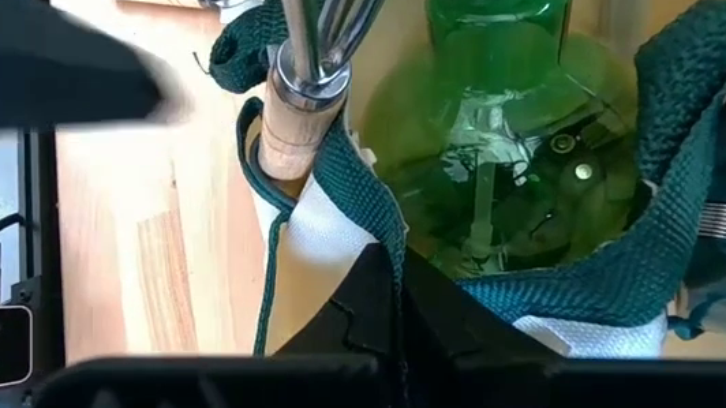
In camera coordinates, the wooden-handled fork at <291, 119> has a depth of 0.10 meters.
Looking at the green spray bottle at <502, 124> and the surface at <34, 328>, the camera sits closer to the green spray bottle at <502, 124>.
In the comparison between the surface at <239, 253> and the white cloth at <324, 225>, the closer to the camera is the white cloth at <324, 225>.
